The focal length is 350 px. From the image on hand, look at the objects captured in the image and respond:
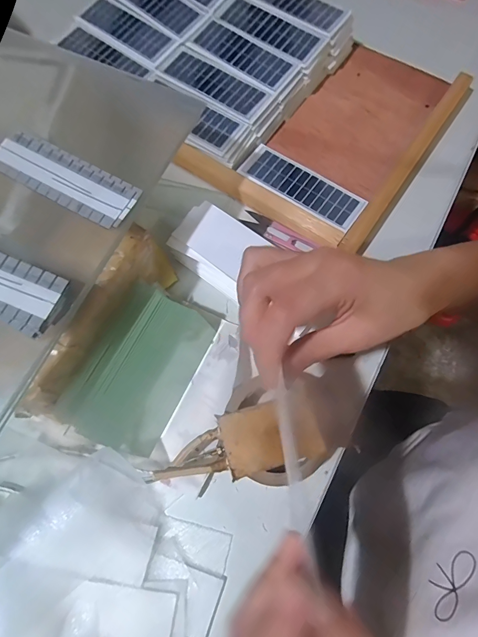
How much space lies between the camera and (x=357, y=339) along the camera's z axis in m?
0.21

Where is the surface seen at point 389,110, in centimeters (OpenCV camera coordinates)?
(19.0, -26.1, 44.7)

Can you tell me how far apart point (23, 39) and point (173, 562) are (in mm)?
485

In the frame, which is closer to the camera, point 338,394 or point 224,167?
point 338,394

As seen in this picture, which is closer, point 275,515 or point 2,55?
point 275,515

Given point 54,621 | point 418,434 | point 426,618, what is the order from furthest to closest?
point 418,434, point 54,621, point 426,618

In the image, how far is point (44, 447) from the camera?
316 millimetres

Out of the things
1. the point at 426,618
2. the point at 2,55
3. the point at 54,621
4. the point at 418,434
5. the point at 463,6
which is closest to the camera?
the point at 426,618

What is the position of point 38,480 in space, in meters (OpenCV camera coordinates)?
(-0.172, 0.141, 0.302)

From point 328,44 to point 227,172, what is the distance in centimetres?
21.1

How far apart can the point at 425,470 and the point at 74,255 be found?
0.37m

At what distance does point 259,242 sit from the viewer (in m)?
0.34

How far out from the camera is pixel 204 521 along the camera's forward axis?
296mm

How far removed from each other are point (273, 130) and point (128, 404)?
0.37 m

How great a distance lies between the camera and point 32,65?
1.119 ft

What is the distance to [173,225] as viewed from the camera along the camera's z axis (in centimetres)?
40.9

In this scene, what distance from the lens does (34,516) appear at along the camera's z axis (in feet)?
0.92

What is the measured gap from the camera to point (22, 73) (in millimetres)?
339

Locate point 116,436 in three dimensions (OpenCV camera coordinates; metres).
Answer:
(-0.108, 0.105, 0.308)

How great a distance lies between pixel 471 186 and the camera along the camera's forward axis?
68.3 centimetres

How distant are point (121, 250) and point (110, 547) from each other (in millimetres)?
246

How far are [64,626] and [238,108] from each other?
0.51 m

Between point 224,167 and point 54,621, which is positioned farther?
point 224,167
